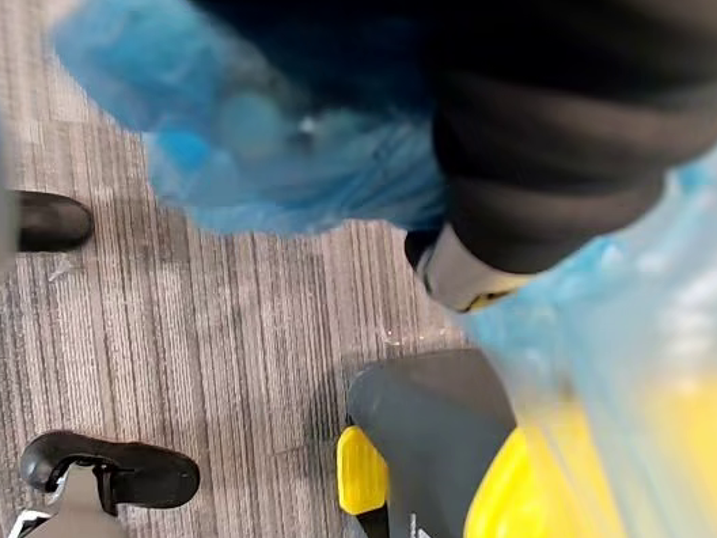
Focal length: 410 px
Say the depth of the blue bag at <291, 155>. around 9 cm
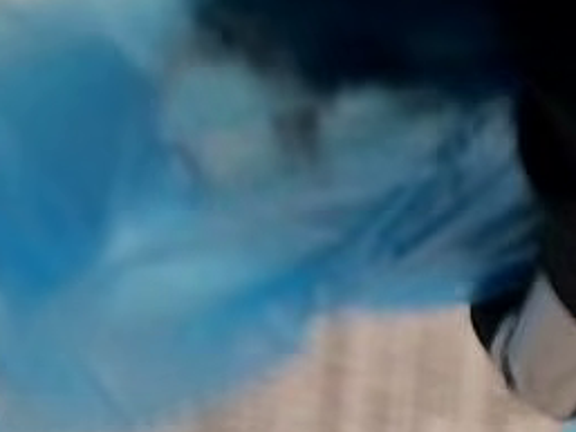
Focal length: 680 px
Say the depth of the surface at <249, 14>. around 8 cm
